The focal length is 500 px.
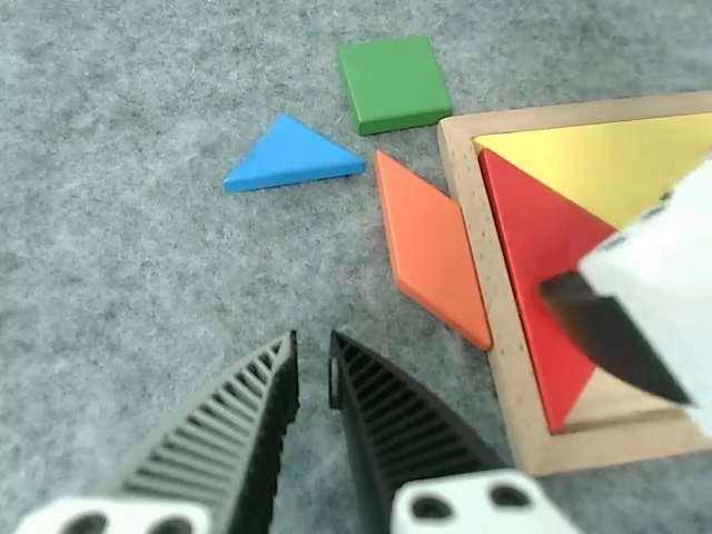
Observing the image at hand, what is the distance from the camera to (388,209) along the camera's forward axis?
16.0cm

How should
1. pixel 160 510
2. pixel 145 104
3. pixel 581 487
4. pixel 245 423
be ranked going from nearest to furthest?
pixel 160 510 → pixel 245 423 → pixel 581 487 → pixel 145 104

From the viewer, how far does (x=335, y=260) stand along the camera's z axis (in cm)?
16.0

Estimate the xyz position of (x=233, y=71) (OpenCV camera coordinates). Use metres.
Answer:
(-0.040, -0.068, 0.182)

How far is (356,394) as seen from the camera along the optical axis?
10.5 cm

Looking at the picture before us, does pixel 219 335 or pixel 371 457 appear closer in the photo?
pixel 371 457

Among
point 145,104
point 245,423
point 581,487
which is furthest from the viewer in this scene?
point 145,104

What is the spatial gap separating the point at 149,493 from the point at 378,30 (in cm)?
17.0

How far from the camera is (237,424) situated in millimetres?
93

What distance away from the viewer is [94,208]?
0.165 meters

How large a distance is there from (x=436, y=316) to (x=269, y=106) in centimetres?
9.2

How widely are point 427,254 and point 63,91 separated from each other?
140 mm

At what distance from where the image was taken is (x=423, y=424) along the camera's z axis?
0.094m

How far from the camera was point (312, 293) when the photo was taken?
0.514 feet

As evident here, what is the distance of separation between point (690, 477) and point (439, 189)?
0.357 ft

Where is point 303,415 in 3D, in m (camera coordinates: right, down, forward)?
(-0.011, 0.042, 0.138)

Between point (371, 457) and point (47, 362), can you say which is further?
point (47, 362)

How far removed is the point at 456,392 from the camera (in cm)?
14.6

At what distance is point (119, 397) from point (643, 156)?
18.3cm

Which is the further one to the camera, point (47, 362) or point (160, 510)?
point (47, 362)

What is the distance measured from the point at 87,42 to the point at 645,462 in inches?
8.97

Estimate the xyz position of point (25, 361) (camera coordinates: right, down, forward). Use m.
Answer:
(-0.093, 0.029, 0.149)

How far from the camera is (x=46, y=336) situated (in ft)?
0.495
